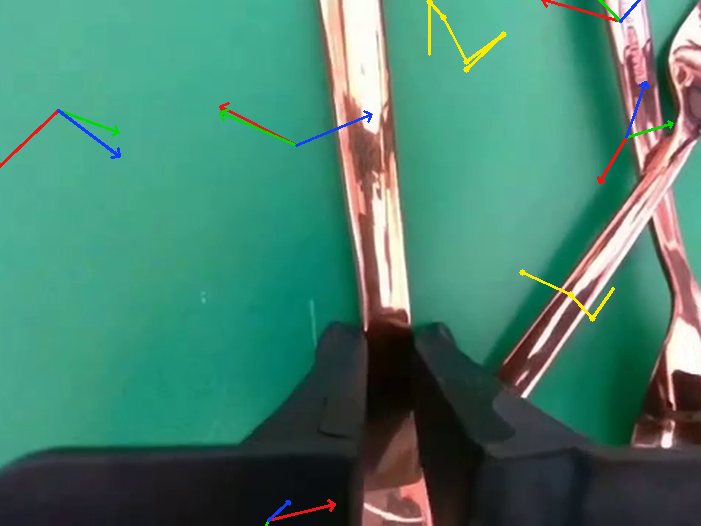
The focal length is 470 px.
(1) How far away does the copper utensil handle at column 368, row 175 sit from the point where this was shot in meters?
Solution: 0.101 metres.
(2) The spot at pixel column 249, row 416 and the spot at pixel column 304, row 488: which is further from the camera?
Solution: The spot at pixel column 249, row 416.
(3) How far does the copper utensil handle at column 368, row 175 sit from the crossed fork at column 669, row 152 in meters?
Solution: 0.063 metres.
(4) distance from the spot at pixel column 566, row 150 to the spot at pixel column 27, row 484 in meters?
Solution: 0.107 metres.
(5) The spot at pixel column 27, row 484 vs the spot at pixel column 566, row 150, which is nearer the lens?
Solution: The spot at pixel column 27, row 484.
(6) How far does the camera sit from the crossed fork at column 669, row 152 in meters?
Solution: 0.099 metres.
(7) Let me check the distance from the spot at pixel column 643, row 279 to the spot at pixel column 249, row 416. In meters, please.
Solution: 0.092 metres.
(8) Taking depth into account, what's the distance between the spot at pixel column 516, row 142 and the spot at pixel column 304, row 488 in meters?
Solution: 0.090 metres.
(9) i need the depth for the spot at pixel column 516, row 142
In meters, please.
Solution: 0.103 metres.
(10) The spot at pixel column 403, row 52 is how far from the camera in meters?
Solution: 0.101 metres.
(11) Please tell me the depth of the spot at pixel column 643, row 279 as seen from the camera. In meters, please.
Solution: 0.105 metres.
